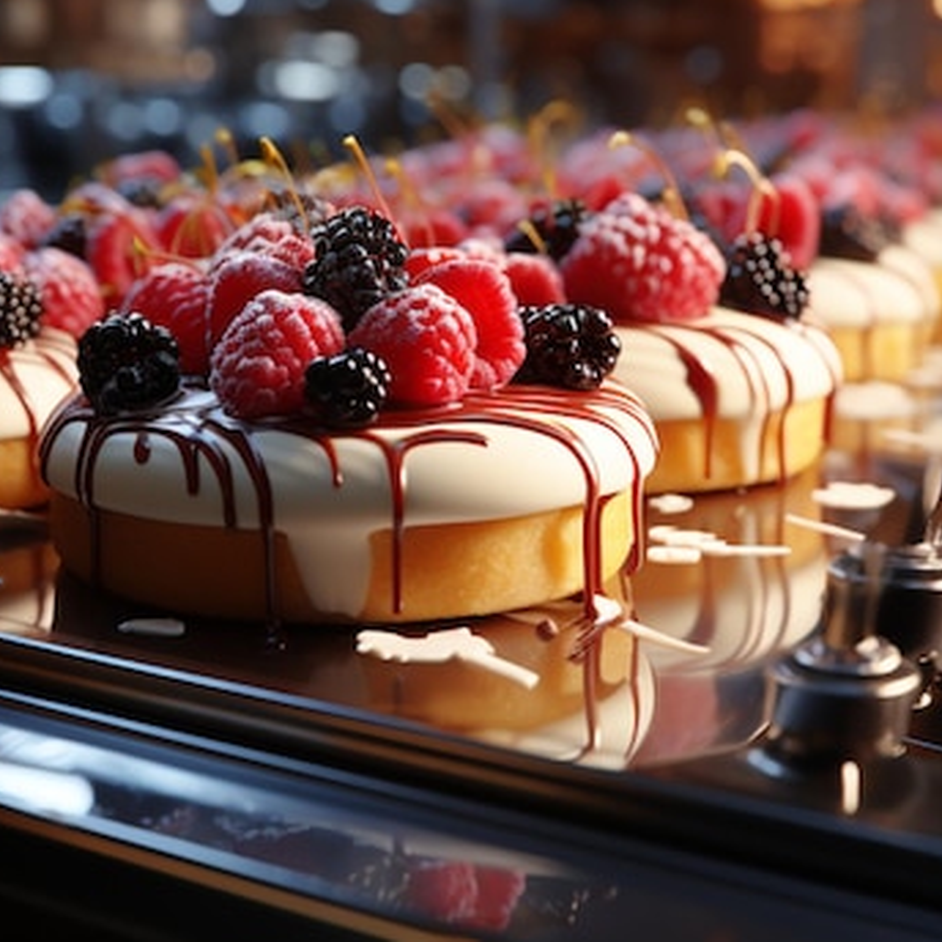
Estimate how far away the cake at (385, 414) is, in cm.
35.2
